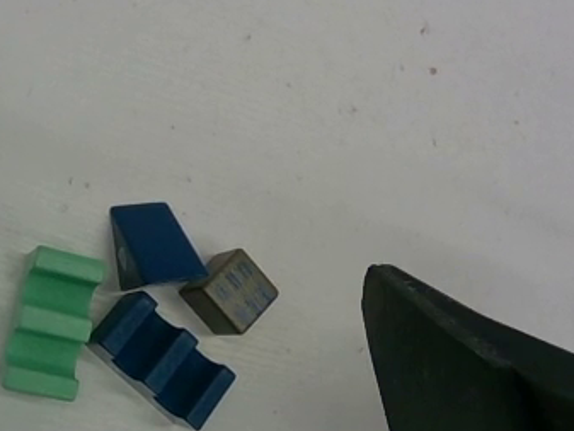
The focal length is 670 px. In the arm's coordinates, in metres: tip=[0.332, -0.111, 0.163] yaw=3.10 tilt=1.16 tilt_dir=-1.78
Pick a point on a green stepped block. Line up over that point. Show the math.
Green stepped block: at (50, 322)
Where the gripper would land: (46, 353)
Offset right in the picture ≈ -0.001 m
Offset up in the picture ≈ 0.012 m
Picture right, in the arm's axes = (cos(yaw), sin(yaw)) = (cos(3.10), sin(3.10)) = (-0.999, 0.042)
Picture up, in the arm's axes = (-sin(yaw), cos(yaw)) = (-0.042, -0.999)
Move = offset right × picture right + offset up × picture up = -0.001 × (-0.999, 0.042) + 0.012 × (-0.042, -0.999) = (0.000, -0.012) m
Target = tip + move = (0.332, -0.111) + (0.000, -0.012) = (0.332, -0.123) m
Distance to move = √(0.000² + (-0.012)²) = 0.012 m
Lined up before moving (within 0.02 m)? 0.012 < 0.02, so yes
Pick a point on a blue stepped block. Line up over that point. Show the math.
Blue stepped block: at (162, 358)
Where the gripper would land: (46, 353)
Offset right in the picture ≈ 0.048 m
Offset up in the picture ≈ -0.001 m
Picture right, in the arm's axes = (cos(yaw), sin(yaw)) = (cos(3.10), sin(3.10)) = (-0.999, 0.042)
Picture up, in the arm's axes = (-sin(yaw), cos(yaw)) = (-0.042, -0.999)
Move = offset right × picture right + offset up × picture up = 0.048 × (-0.999, 0.042) + (-0.001) × (-0.042, -0.999) = (-0.048, 0.003) m
Target = tip + move = (0.332, -0.111) + (-0.048, 0.003) = (0.284, -0.108) m
Distance to move = √((-0.048)² + 0.003²) = 0.048 m
Lined up before moving (within 0.02 m)? 0.048 ≥ 0.02, so no
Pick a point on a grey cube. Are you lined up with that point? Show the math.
Grey cube: at (230, 290)
Where the gripper would land: (46, 353)
Offset right in the picture ≈ 0.080 m
Offset up in the picture ≈ 0.030 m
Picture right, in the arm's axes = (cos(yaw), sin(yaw)) = (cos(3.10), sin(3.10)) = (-0.999, 0.042)
Picture up, in the arm's axes = (-sin(yaw), cos(yaw)) = (-0.042, -0.999)
Move = offset right × picture right + offset up × picture up = 0.080 × (-0.999, 0.042) + 0.030 × (-0.042, -0.999) = (-0.081, -0.027) m
Target = tip + move = (0.332, -0.111) + (-0.081, -0.027) = (0.251, -0.138) m
Distance to move = √((-0.081)² + (-0.027)²) = 0.085 m
Lined up (within 0.02 m)? 0.085 ≥ 0.02, so no
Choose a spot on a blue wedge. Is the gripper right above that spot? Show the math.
Blue wedge: at (155, 244)
Where the gripper would land: (46, 353)
Offset right in the picture ≈ 0.045 m
Offset up in the picture ≈ 0.050 m
Picture right, in the arm's axes = (cos(yaw), sin(yaw)) = (cos(3.10), sin(3.10)) = (-0.999, 0.042)
Picture up, in the arm's axes = (-sin(yaw), cos(yaw)) = (-0.042, -0.999)
Move = offset right × picture right + offset up × picture up = 0.045 × (-0.999, 0.042) + 0.050 × (-0.042, -0.999) = (-0.047, -0.048) m
Target = tip + move = (0.332, -0.111) + (-0.047, -0.048) = (0.285, -0.159) m
Distance to move = √((-0.047)² + (-0.048)²) = 0.067 m
Lined up (within 0.02 m)? 0.067 ≥ 0.02, so no
